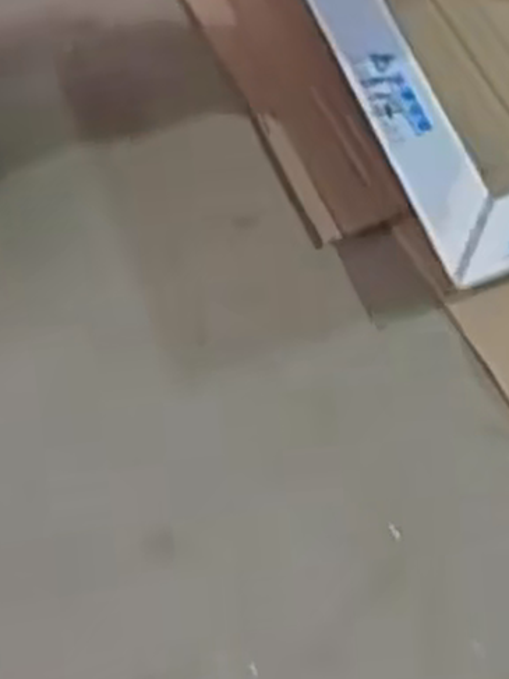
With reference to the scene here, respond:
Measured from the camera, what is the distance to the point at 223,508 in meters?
0.725

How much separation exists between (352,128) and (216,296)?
0.157m

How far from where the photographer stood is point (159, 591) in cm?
71.1

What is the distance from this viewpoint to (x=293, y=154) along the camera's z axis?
2.711 ft

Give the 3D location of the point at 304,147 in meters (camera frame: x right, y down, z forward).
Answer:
(0.037, -0.137, 0.827)

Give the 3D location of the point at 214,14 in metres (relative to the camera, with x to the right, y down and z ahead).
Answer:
(-0.029, -0.249, 0.906)

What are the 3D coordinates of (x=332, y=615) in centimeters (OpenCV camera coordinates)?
(4.8, 17.1, 68.5)

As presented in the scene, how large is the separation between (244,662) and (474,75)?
455mm

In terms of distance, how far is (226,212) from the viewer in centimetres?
85.5

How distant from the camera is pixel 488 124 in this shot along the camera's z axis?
2.638 ft

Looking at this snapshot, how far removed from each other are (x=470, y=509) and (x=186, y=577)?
0.185 m

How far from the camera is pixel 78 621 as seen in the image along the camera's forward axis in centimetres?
71.4

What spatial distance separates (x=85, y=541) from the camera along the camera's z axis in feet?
2.398

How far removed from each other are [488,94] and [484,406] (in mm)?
243

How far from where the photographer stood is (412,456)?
71.2cm

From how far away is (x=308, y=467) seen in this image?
2.378ft

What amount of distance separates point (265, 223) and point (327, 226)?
7.4 centimetres
